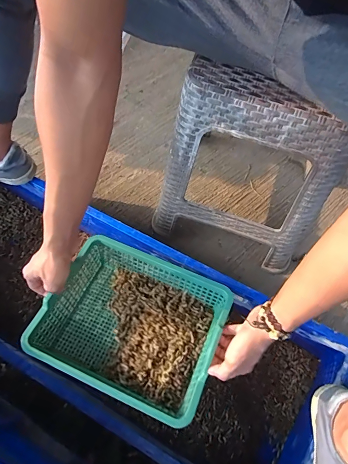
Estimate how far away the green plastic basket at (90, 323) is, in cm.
57.6
